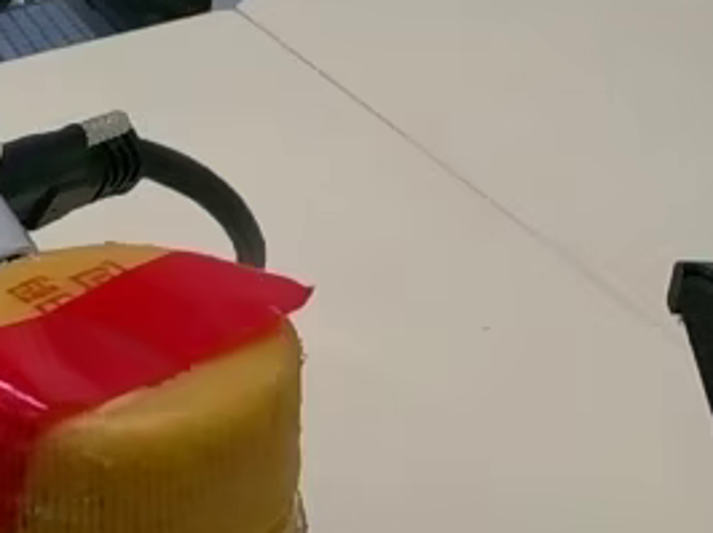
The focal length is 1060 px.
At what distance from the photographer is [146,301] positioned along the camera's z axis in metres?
0.08

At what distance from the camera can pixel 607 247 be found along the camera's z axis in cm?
46.0

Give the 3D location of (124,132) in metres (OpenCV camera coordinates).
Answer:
(-0.039, -0.023, 0.178)

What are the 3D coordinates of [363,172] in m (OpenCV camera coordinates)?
(0.003, -0.045, 0.512)

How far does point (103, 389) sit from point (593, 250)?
1.321ft

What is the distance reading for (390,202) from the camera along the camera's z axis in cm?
49.1

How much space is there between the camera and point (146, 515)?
0.07 metres

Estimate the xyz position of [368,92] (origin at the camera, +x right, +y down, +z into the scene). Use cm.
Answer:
(0.7, -9.5, 57.9)

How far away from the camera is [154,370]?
7.6 centimetres

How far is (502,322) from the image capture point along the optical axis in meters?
0.42

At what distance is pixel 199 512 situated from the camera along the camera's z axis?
0.07 metres

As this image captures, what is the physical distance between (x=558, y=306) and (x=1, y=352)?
0.37m

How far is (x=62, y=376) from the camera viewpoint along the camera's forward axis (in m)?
0.07

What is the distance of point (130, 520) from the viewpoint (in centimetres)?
7.2
